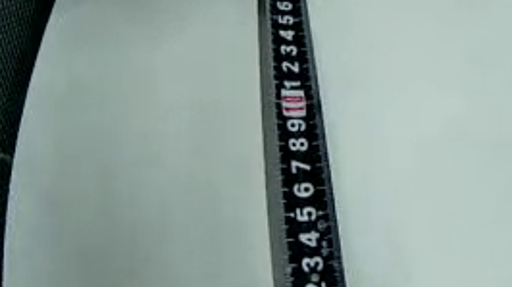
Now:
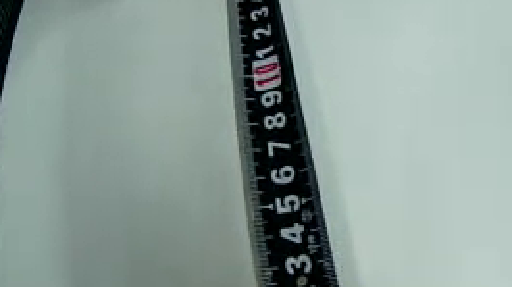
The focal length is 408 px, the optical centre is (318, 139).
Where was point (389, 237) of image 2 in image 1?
[371, 219]
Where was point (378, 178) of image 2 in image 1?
[366, 170]
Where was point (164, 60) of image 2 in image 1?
[194, 51]
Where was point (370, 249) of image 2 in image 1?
[354, 227]
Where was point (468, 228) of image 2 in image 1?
[436, 220]
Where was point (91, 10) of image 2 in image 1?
out of view
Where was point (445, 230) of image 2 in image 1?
[417, 219]
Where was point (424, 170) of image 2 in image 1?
[404, 168]
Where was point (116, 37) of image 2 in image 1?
[152, 24]
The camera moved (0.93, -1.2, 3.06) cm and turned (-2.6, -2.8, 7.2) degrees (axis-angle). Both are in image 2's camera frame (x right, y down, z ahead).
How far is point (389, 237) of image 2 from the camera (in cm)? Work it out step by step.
In image 1: (371, 219)
Lens distortion: small
With the camera's turn undone = (371, 219) rotated by (2.6, 2.8, -7.2) degrees = (399, 192)
Disparity in y = 192 − 237 = -45 px
Pixels from centre = 192 − 139 = 53 px
Depth = (focal length × move down − pixels from centre × move ahead) / disparity = (408 × (-1.2) − 53 × 3.06) / (-45) = (-489.6 − 162.18) / (-45) = -651.78 / (-45) = 14.5 cm
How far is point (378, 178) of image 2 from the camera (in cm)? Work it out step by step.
In image 1: (366, 170)
Lens distortion: small
With the camera's turn undone = (366, 170) rotated by (2.6, 2.8, -7.2) degrees = (389, 144)
Disparity in y = 144 − 178 = -34 px
Pixels from centre = 144 − 139 = 5 px
Depth = (focal length × move down − pixels from centre × move ahead) / disparity = (408 × (-1.2) − 5 × 3.06) / (-34) = (-489.6 − 15.3) / (-34) = -504.9 / (-34) = 14.8 cm
